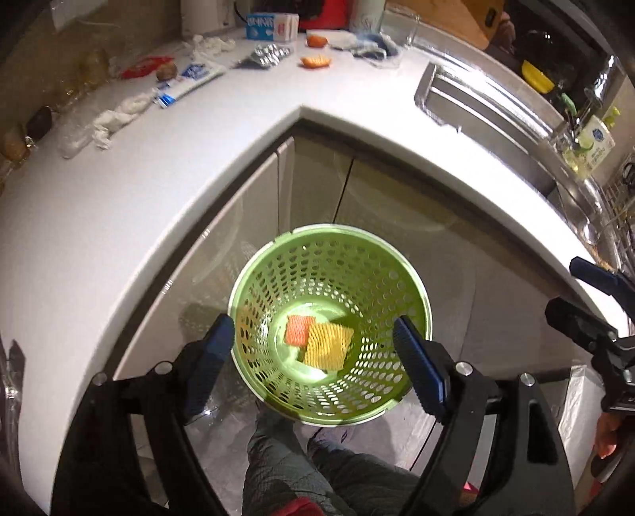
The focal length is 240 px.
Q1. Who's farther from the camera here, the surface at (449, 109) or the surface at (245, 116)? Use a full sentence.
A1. Checking the surface at (449, 109) against the surface at (245, 116), the farther from the camera turns out to be the surface at (449, 109).

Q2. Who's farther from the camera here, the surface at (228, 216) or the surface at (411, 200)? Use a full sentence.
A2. Checking the surface at (228, 216) against the surface at (411, 200), the farther from the camera turns out to be the surface at (411, 200).

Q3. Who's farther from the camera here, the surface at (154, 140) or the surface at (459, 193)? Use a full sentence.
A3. Checking the surface at (154, 140) against the surface at (459, 193), the farther from the camera turns out to be the surface at (459, 193).

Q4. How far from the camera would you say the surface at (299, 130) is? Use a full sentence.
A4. Judging by eye, the surface at (299, 130) is 267 mm from the camera.

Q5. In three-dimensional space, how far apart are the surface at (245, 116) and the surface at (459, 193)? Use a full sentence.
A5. The straight-line distance between the surface at (245, 116) and the surface at (459, 193) is 233 mm.

